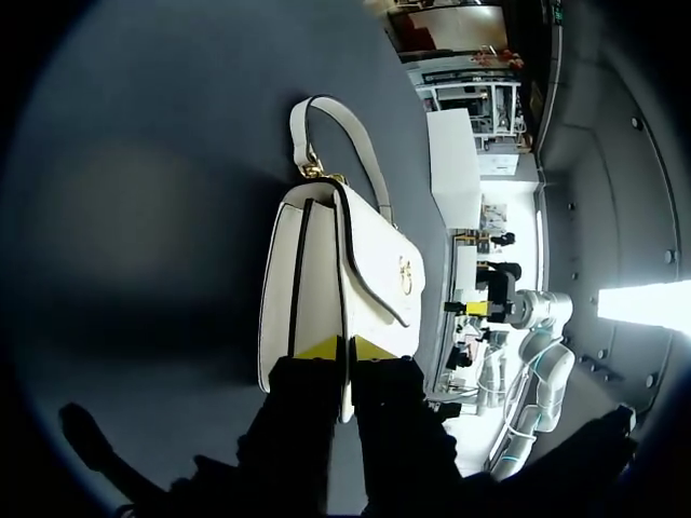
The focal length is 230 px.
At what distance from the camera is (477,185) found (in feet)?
1.75

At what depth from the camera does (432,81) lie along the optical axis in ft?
7.61

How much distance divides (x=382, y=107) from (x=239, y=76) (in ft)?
0.90

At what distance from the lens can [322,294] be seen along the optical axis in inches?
4.79

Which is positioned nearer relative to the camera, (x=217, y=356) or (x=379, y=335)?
(x=217, y=356)

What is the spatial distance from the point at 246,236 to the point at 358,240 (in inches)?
2.69

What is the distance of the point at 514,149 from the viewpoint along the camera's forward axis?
3185mm

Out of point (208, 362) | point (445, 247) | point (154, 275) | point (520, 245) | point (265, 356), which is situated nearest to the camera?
point (154, 275)

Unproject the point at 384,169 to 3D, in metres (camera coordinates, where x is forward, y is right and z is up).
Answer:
(0.313, 0.058, 0.127)

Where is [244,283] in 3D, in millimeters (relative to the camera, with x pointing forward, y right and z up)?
(130, -62, -16)

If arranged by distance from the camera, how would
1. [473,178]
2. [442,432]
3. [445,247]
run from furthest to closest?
[445,247] > [473,178] > [442,432]

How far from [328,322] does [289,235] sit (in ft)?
0.20

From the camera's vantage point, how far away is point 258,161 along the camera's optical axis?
0.13 meters

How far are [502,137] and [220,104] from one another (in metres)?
4.81

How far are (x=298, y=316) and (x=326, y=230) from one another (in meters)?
0.05

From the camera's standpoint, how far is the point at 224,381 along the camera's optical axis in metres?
0.11

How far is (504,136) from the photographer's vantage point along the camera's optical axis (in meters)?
3.05

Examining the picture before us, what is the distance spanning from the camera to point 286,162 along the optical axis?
0.15 m

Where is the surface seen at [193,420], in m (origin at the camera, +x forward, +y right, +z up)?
(0.088, -0.091, -0.098)

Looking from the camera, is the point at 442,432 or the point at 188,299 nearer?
the point at 442,432

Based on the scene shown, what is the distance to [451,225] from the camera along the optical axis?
788 mm

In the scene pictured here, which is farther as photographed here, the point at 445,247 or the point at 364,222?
the point at 445,247

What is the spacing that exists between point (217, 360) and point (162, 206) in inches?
3.60
